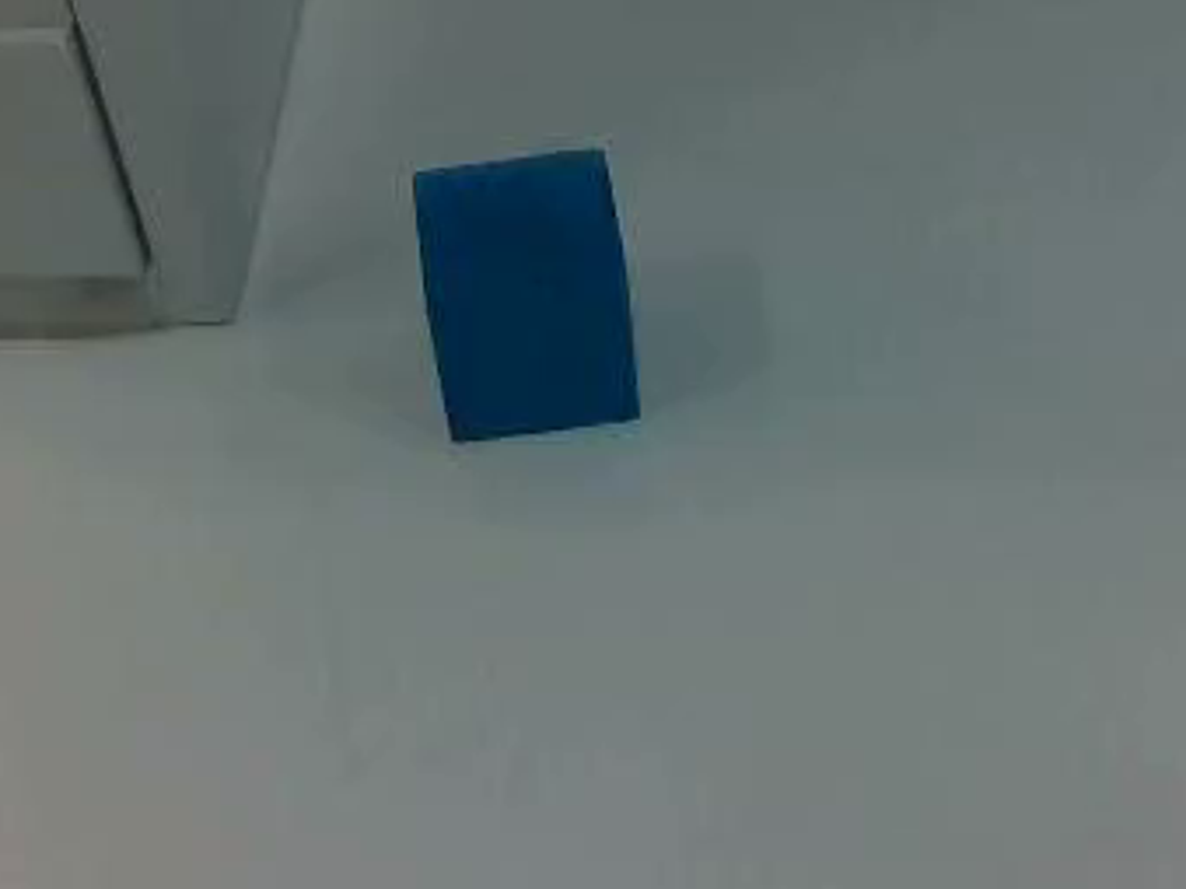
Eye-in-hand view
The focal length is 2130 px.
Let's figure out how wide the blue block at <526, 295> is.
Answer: about 1.9 inches
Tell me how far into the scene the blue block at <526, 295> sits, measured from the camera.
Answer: about 20.0 inches
